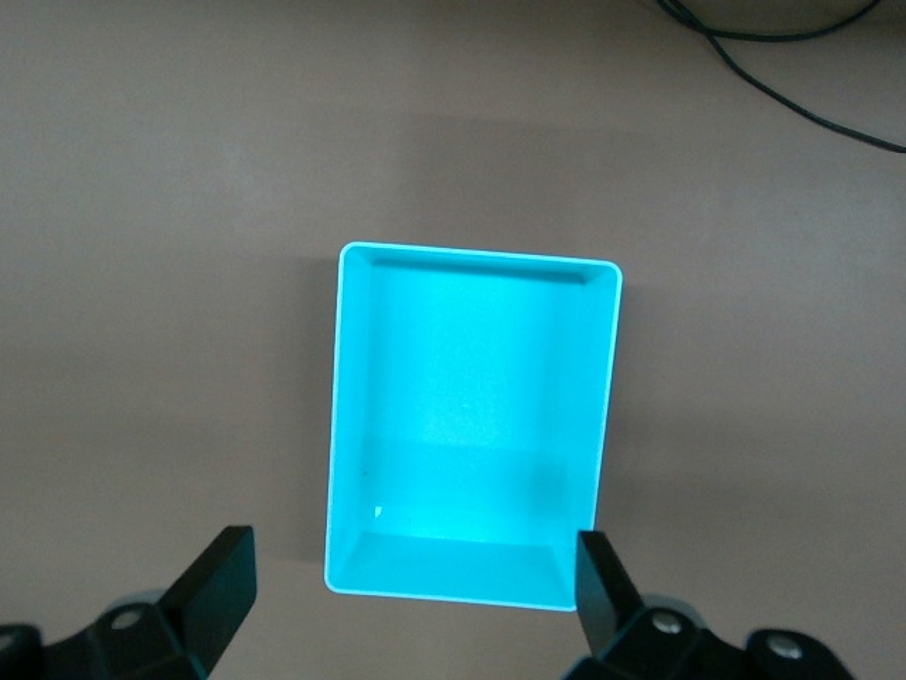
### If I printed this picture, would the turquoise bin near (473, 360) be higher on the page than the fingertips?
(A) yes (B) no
A

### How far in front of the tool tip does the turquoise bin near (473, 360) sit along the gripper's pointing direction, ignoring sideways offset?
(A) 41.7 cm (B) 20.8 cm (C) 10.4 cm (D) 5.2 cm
A

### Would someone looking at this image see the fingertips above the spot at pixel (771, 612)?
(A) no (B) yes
B

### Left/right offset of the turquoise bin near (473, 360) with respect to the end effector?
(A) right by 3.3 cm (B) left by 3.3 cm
A

